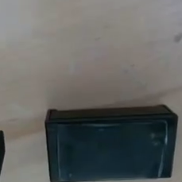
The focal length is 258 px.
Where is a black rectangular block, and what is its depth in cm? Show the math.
Location: (110, 145)
Edges: (47, 146), (175, 141)
Apparent span = sqrt((175 - 47)**2 + (146 - 141)**2) = 128 px
Real span ~ 6.2 cm
Depth = focal length * real span / apparent span = 258 * 6.2 / 128 = 12.5 cm
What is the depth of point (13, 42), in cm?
12.4
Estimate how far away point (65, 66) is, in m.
0.13
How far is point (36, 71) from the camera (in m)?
0.13
